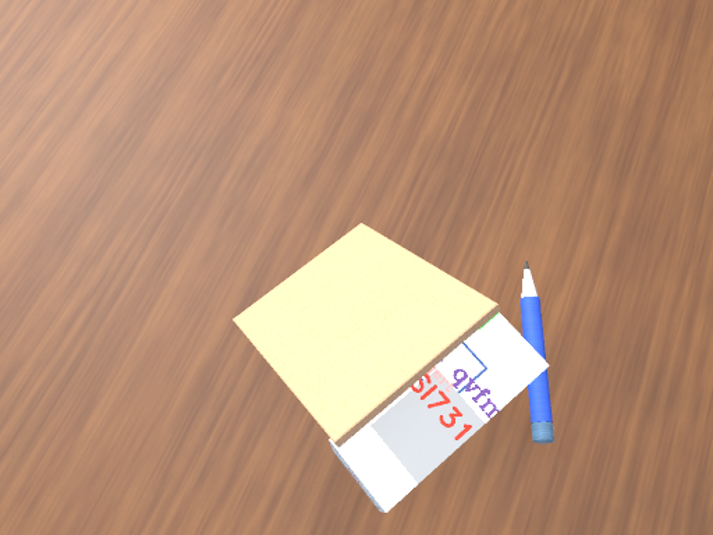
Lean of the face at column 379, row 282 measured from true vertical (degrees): 54
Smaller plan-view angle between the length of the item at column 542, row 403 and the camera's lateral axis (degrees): 89
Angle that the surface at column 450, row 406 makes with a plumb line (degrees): 90
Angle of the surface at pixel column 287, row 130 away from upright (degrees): 90
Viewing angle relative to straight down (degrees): 21
